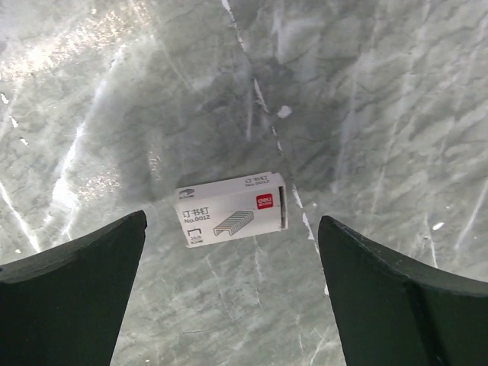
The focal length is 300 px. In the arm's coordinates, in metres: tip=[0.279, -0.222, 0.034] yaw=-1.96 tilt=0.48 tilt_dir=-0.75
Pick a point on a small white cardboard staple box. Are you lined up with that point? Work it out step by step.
Small white cardboard staple box: pixel (245, 206)
Going straight down, the gripper lands at: (229, 214)
Gap right in the image ≈ 0.008 m
Gap up in the image ≈ 0.004 m
Image right, in the arm's axes = (cos(yaw), sin(yaw)) = (cos(-1.96), sin(-1.96)) = (-0.379, -0.925)
Image up, in the arm's axes = (-sin(yaw), cos(yaw)) = (0.925, -0.379)
Move = gap right × image right + gap up × image up = 0.008 × (-0.379, -0.925) + 0.004 × (0.925, -0.379) = (0.001, -0.009) m
Goal = tip + move = (0.279, -0.222) + (0.001, -0.009) = (0.280, -0.231) m
Length of the move = √(0.001² + (-0.009)²) = 0.009 m
Lined up (within 0.02 m)? 0.009 < 0.02, so yes
